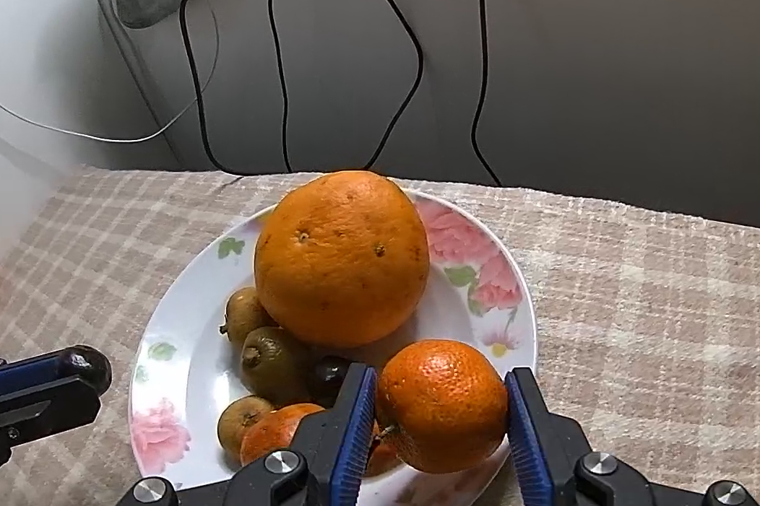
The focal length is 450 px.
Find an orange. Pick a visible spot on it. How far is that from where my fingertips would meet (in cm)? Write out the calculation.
Where the fingertips would meet: at (439, 389), depth ~ 12.9 cm
Orange: at (341, 251), depth ~ 15.5 cm
Forward = object depth - fingertip depth = 15.5 - 12.9 = 2.6 cm
Right of the fingertips ~ -3.4 cm
Down from the fingertips ~ -4.2 cm
Total distance = sqrt(forward**2 + right**2 + down**2) = sqrt(2.6**2 + (-3.4)**2 + (-4.2)**2) = 6.0 cm
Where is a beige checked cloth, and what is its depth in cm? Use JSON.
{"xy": [706, 352], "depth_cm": 16.6}
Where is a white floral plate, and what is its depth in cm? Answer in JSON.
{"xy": [477, 300], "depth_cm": 17.7}
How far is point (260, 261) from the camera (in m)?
0.166
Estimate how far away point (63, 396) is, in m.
0.111
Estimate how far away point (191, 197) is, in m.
0.305
